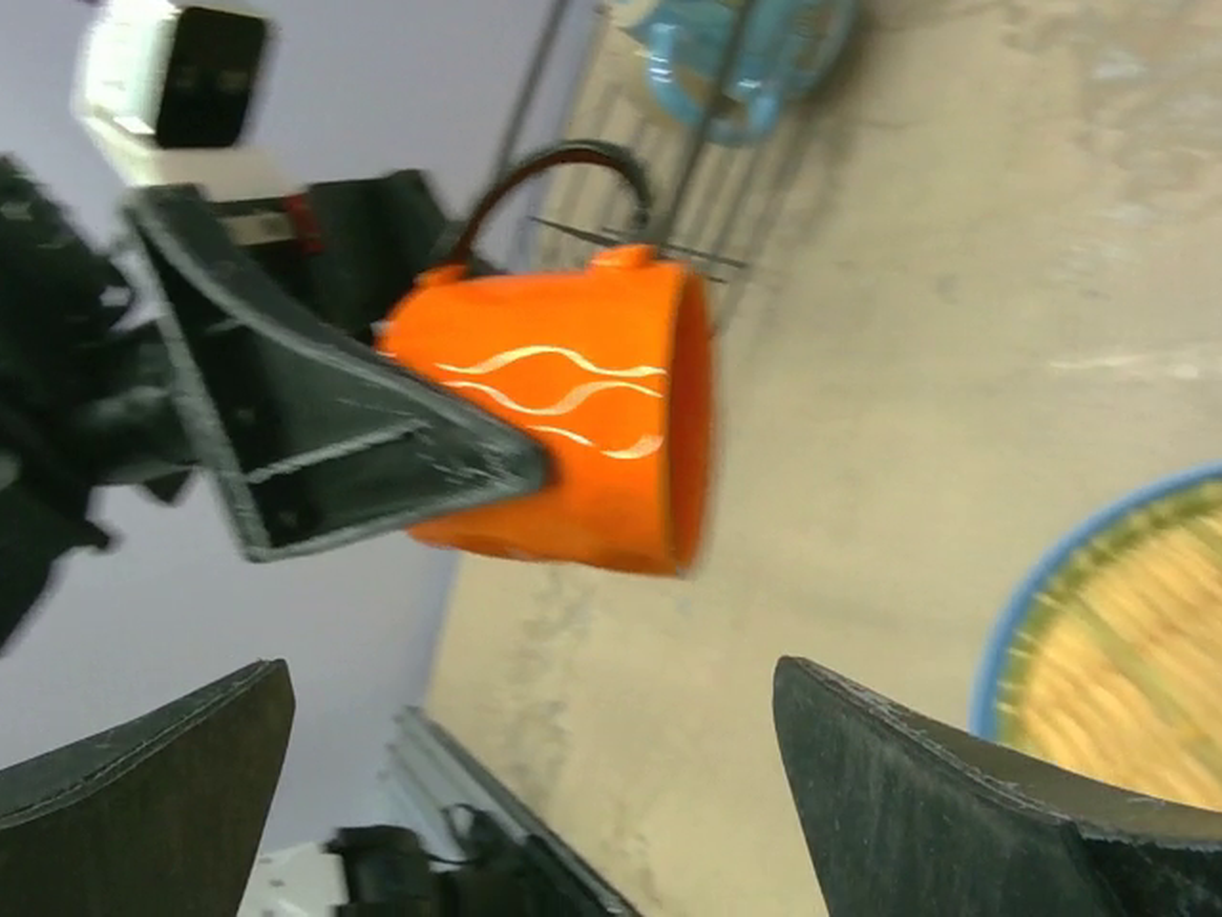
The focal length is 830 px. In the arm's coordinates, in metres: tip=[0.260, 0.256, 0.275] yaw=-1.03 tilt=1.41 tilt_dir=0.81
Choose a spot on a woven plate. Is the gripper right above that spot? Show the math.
Woven plate: pixel (1156, 679)
Spot straight below the gripper: (1198, 782)
Error right in the image: about 0.001 m
Error up in the image: about 0.032 m
Image right, in the arm's axes = (cos(yaw), sin(yaw)) = (cos(-1.03), sin(-1.03)) = (0.515, -0.857)
Image up, in the arm's axes = (-sin(yaw), cos(yaw)) = (0.857, 0.515)
Move = error right * image right + error up * image up = 0.001 * (0.515, -0.857) + 0.032 * (0.857, 0.515) = (0.028, 0.016) m
Goal = tip + move = (0.260, 0.256) + (0.028, 0.016) = (0.288, 0.272) m
Distance to move = sqrt(0.028^2 + 0.016^2) = 0.032 m
Lined up (within 0.02 m)? 0.032 >= 0.02, so no
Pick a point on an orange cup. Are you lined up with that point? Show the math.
Orange cup: pixel (575, 352)
Spot straight below the gripper: (1198, 782)
Error right in the image: about -0.008 m
Error up in the image: about 0.083 m
Image right, in the arm's axes = (cos(yaw), sin(yaw)) = (cos(-1.03), sin(-1.03)) = (0.515, -0.857)
Image up, in the arm's axes = (-sin(yaw), cos(yaw)) = (0.857, 0.515)
Move = error right * image right + error up * image up = -0.008 * (0.515, -0.857) + 0.083 * (0.857, 0.515) = (0.067, 0.050) m
Goal = tip + move = (0.260, 0.256) + (0.067, 0.050) = (0.327, 0.306) m
Distance to move = sqrt(0.067^2 + 0.050^2) = 0.084 m
Lined up (within 0.02 m)? 0.084 >= 0.02, so no
